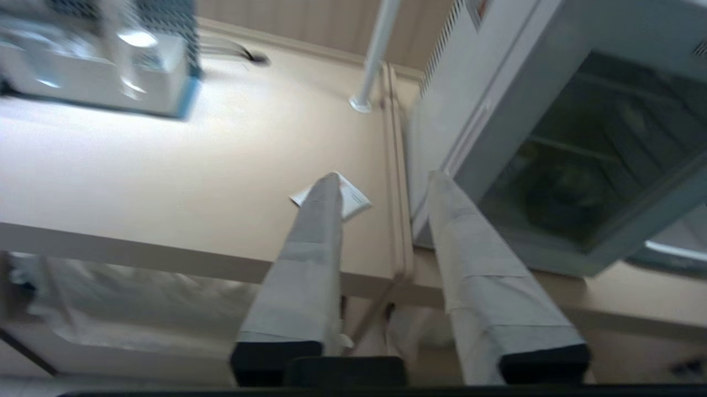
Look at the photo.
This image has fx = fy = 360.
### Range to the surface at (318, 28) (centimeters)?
99.3 centimeters.

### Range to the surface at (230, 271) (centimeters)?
59.7 centimeters.

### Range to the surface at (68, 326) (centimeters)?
87.9 centimeters.

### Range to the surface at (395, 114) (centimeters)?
88.9 centimeters.

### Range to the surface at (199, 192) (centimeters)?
62.9 centimeters.

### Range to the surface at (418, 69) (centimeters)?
107.3 centimeters.

